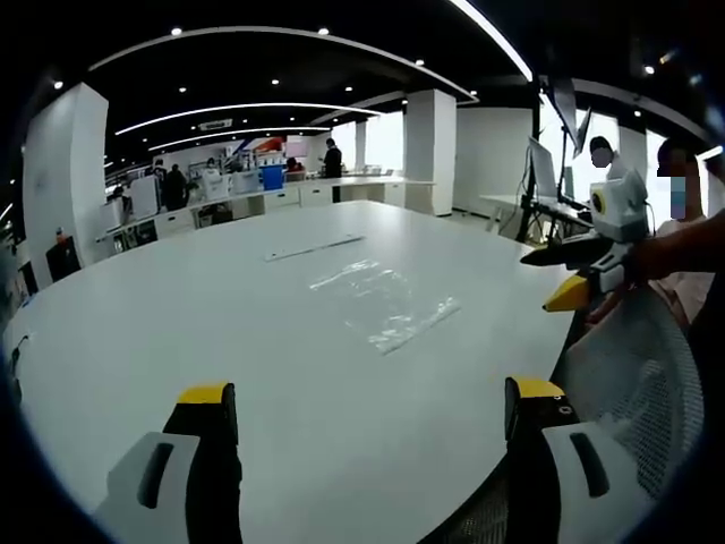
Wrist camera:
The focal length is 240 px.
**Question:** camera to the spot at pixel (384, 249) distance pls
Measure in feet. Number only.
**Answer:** 2.0

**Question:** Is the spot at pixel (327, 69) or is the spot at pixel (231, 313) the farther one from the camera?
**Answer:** spot at pixel (327, 69)

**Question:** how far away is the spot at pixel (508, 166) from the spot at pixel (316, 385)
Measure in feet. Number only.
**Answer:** 17.2

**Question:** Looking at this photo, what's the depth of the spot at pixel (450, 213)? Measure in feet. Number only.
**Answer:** 15.4

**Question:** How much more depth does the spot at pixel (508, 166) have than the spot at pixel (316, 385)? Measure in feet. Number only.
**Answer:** 12.2

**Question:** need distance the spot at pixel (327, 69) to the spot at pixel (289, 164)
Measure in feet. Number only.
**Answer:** 7.3

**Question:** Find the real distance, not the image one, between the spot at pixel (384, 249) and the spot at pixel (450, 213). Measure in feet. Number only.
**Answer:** 15.0

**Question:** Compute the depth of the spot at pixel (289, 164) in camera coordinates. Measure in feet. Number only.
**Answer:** 15.1

